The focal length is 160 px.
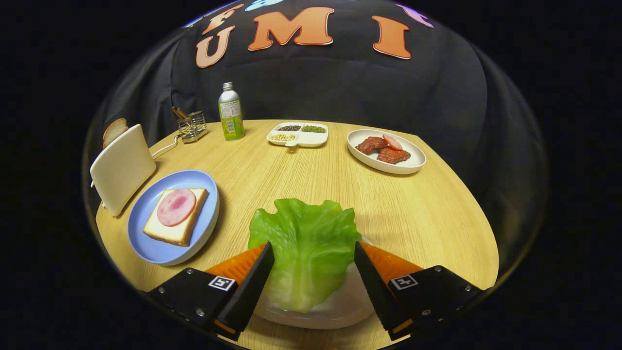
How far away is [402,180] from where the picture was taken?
291mm

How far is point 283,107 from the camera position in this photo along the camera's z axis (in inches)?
24.69

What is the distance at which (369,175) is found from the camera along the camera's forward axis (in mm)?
302

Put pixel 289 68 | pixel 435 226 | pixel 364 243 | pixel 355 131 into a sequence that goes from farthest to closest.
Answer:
pixel 289 68
pixel 355 131
pixel 435 226
pixel 364 243

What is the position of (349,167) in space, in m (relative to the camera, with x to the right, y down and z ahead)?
(0.071, -0.033, 0.322)

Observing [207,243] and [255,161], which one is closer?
[207,243]

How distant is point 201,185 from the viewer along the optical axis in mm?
231

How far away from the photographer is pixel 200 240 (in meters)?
0.136

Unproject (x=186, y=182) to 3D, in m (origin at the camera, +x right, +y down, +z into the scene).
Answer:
(-0.245, 0.002, 0.230)

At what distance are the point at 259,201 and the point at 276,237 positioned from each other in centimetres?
10.4

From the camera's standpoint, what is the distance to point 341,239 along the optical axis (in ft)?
0.485

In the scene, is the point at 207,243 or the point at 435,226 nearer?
the point at 207,243

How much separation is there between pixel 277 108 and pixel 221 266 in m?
0.713

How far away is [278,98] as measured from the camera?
1.960 feet

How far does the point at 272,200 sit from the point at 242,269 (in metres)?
0.152

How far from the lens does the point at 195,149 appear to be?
1.247ft

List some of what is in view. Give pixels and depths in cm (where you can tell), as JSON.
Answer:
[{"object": "small wire rack", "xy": [192, 125]}, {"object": "white tray", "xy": [346, 302]}, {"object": "cream toaster", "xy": [122, 167]}, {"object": "green lettuce leaf", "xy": [307, 233], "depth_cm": 14.9}, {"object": "blue plate", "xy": [146, 243]}, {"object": "round pink ham slice", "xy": [176, 206]}]

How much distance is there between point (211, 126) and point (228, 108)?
0.338 meters
